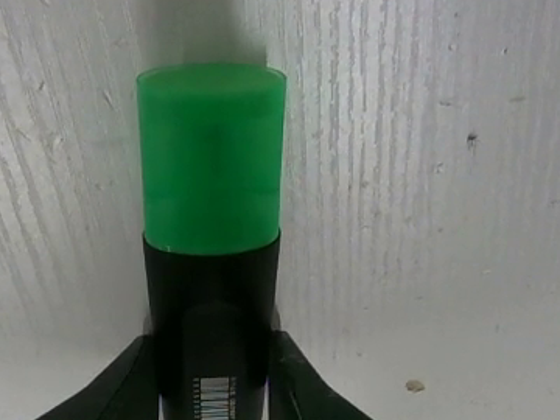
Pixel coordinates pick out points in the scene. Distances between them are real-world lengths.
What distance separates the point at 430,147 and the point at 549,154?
1.03 inches

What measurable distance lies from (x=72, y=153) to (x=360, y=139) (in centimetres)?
5.7

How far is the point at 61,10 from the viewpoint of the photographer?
0.107 metres

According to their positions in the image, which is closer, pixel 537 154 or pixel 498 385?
pixel 537 154

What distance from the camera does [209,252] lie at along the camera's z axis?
116 millimetres

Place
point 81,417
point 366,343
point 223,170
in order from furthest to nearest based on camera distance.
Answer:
point 366,343 > point 223,170 > point 81,417

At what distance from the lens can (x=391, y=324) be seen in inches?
5.98

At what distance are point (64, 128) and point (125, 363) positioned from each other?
4.7 cm

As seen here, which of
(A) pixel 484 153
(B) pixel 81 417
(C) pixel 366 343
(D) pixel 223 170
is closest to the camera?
(B) pixel 81 417

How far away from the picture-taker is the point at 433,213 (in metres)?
0.138

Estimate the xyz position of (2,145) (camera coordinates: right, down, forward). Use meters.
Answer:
(-0.054, -0.013, 0.117)

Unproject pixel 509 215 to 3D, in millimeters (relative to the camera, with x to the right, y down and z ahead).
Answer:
(51, 1, 140)

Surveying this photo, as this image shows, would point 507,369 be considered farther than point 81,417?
Yes

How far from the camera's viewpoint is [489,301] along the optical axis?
5.98 inches

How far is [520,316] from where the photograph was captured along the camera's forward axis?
15.6 centimetres

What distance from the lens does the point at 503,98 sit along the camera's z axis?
126mm

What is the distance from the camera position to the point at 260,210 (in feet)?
0.384

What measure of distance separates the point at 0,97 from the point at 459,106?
0.088 metres

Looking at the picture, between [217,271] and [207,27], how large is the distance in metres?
0.045

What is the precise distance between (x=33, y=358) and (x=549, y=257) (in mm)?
126

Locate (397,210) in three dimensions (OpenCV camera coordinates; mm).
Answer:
(25, 0, 136)

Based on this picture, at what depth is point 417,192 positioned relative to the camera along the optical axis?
134 mm
